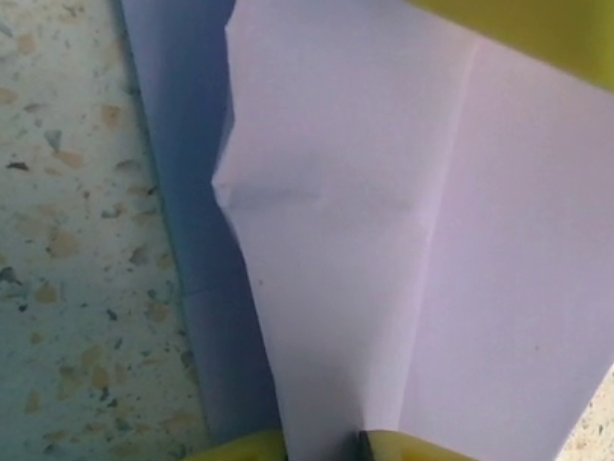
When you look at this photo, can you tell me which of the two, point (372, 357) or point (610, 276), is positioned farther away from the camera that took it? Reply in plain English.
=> Between point (372, 357) and point (610, 276), the greater distance from the camera belongs to point (610, 276).
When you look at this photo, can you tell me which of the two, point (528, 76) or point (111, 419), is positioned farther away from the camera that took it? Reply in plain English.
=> Between point (528, 76) and point (111, 419), the greater distance from the camera belongs to point (528, 76).
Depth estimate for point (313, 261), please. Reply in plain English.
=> The distance from the camera to point (313, 261) is 4 in.
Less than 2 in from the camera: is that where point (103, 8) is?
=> No
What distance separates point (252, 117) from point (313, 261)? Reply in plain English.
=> From point (252, 117) to point (313, 261) it is 1 in.
